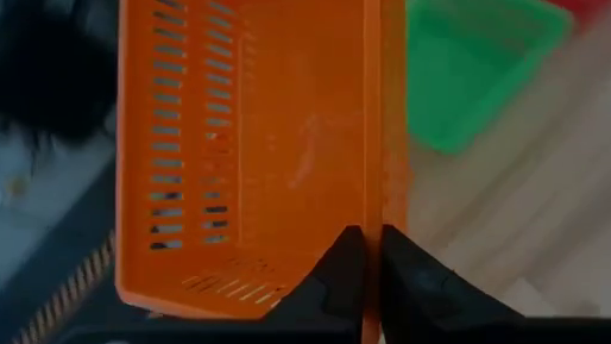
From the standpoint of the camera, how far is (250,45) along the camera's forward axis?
0.202 metres

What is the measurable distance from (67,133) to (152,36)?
247.8 cm

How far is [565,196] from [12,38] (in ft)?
7.860

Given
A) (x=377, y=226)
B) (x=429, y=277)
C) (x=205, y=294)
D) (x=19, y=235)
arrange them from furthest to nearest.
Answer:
(x=19, y=235)
(x=205, y=294)
(x=377, y=226)
(x=429, y=277)

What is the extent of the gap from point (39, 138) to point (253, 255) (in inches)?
114.54

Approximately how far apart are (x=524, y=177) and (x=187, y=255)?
356mm

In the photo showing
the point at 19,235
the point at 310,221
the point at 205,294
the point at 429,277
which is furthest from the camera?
the point at 19,235

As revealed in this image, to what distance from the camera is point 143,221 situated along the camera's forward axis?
0.170 meters

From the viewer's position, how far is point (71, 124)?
2279 mm

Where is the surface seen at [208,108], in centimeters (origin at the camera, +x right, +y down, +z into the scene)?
(-4.7, -3.1, 19.4)

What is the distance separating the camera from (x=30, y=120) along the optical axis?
84.45 inches

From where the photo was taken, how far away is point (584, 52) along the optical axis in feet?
1.311

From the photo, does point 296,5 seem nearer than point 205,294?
No

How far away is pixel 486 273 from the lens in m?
0.380

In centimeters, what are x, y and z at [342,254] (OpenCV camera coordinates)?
(0.8, 1.8, 8.4)

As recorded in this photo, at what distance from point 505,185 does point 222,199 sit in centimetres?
32.6

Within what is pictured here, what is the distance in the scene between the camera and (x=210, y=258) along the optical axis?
18.9 cm

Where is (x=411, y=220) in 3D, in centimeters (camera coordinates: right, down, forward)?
(12.3, 5.6, 43.5)

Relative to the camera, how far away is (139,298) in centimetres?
15.6

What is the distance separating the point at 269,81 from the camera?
0.195 meters

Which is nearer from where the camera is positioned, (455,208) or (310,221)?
(310,221)

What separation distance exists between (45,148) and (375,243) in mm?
2963

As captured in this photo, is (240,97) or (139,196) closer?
(139,196)
